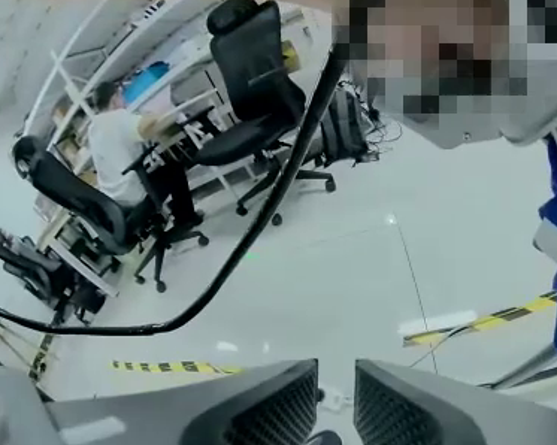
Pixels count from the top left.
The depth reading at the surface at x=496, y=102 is 5.9 cm.
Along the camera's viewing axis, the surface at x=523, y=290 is 35.6 cm out.
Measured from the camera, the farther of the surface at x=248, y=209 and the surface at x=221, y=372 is the surface at x=248, y=209.
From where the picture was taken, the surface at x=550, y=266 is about 33.9 cm away.
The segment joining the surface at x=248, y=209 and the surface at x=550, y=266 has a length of 142.6 cm.
